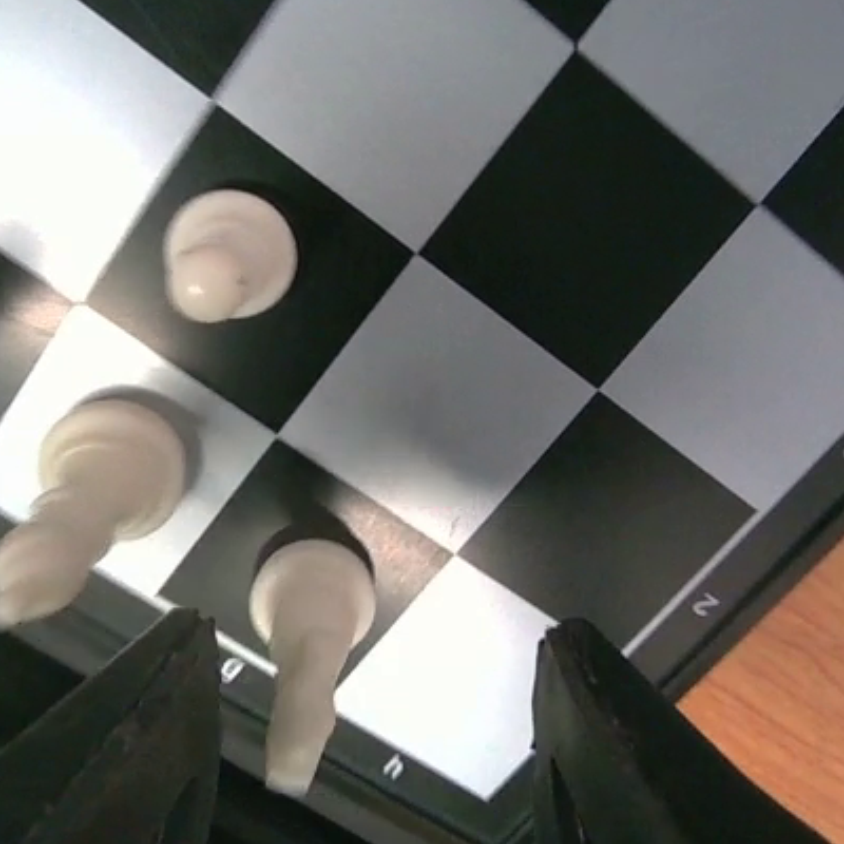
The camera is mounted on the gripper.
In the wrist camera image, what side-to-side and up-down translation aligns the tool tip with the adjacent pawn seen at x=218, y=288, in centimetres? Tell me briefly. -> I'd say 1.7 centimetres left and 4.3 centimetres up.
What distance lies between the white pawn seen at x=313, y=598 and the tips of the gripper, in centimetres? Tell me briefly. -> I'd put it at 1.8 centimetres.
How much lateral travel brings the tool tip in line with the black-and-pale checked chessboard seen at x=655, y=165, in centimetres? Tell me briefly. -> Just about 3.4 centimetres right.
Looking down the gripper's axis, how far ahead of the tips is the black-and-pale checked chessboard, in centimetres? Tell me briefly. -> It's 3.5 centimetres.
